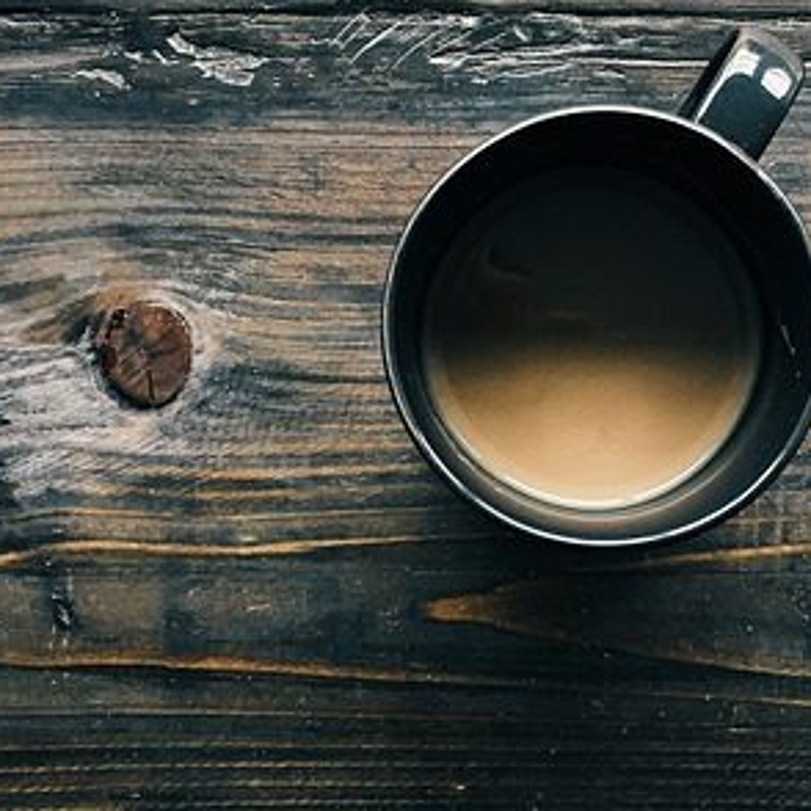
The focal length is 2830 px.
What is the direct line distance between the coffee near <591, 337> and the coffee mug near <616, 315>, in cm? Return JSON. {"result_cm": 0.7}
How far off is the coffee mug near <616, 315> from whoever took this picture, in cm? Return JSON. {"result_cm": 56.8}
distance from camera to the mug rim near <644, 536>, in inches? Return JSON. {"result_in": 21.3}
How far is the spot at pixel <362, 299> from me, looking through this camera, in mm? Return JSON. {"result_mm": 581}
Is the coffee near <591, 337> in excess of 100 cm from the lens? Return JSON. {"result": false}
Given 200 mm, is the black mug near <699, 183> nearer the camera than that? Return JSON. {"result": false}
